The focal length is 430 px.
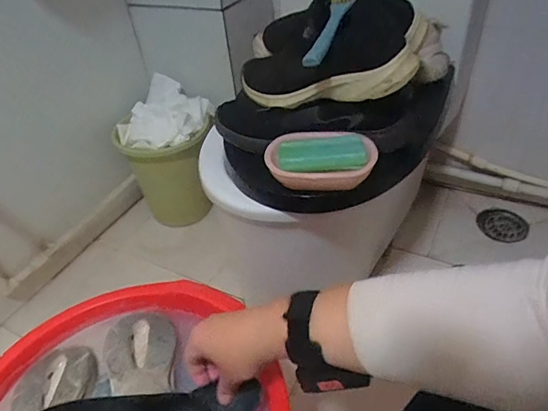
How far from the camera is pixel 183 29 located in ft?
3.539

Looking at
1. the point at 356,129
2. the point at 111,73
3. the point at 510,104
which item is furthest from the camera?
the point at 111,73

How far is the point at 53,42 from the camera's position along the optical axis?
1009 mm

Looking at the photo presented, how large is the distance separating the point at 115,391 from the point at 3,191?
76.3 centimetres

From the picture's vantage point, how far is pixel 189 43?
1113 mm

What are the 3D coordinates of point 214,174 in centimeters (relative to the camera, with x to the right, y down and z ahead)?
(-9.2, -4.8, 66.2)

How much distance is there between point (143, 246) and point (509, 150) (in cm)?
101.9

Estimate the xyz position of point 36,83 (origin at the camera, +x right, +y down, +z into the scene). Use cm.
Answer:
(-57.4, -29.4, 103.9)

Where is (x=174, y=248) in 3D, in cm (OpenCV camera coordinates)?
(-26.4, 11.5, 113.6)

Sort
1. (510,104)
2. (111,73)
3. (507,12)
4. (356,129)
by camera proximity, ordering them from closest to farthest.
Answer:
(356,129)
(507,12)
(510,104)
(111,73)

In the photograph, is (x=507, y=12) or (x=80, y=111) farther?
(x=80, y=111)

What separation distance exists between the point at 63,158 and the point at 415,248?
0.935 meters

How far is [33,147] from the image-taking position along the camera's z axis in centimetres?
107.1

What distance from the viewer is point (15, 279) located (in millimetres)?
967

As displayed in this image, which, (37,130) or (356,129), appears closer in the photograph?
(356,129)

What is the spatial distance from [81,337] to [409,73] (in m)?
0.536

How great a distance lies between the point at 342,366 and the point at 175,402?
183 millimetres

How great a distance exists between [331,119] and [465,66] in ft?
1.497

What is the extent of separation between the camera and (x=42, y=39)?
39.29 inches

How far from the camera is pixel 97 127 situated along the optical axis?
1.141 metres

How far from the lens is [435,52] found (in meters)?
0.727

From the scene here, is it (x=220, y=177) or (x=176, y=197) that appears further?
(x=176, y=197)

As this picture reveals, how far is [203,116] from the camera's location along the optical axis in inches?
43.79
